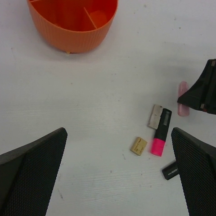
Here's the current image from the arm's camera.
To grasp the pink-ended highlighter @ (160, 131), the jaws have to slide right.
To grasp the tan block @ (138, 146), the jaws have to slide right.
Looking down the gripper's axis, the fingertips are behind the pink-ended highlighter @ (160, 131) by 135 mm.
